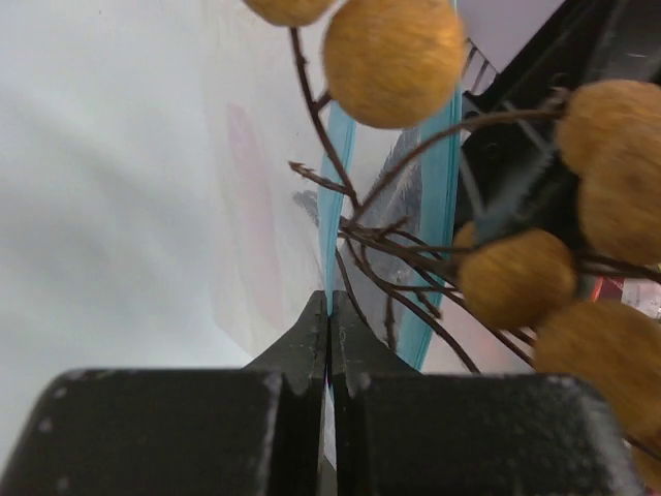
**In this picture, how far from the camera is point (461, 313)?
A) 0.89 meters
B) 0.55 meters**
B)

**For the log: distance between the zip-top bag at (258, 207) and point (228, 194)?
A) 0.10 meters
B) 0.06 meters
C) 0.03 meters**
C)

**Work out how far point (152, 44) is from point (461, 313).
A) 0.11 meters
B) 0.06 meters
C) 0.23 meters
D) 0.48 meters**
D)

**Identify whichever of point (121, 254) and the zip-top bag at (258, 207) lies farther from the camera.
A) the zip-top bag at (258, 207)
B) point (121, 254)**
A)

**How far does the camera sit from point (152, 44)?
A) 0.67 meters
B) 0.39 meters
C) 1.15 meters**
B)

**camera to point (288, 57) distance pls
A) 0.24 meters
B) 0.12 meters
C) 0.46 meters**
C)

